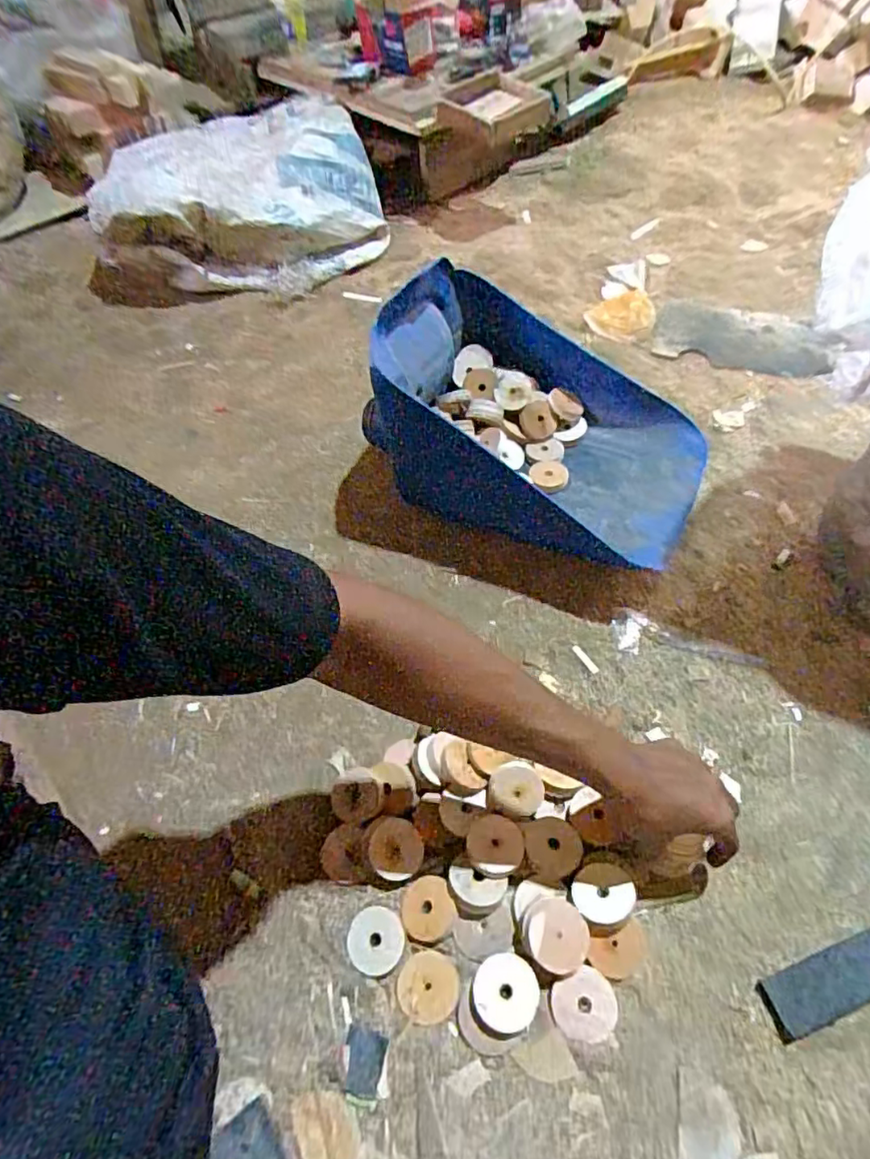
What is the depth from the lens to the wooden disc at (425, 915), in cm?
52.4
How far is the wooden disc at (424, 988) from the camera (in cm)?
49.2
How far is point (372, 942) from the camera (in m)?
0.52
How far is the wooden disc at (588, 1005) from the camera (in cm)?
47.7
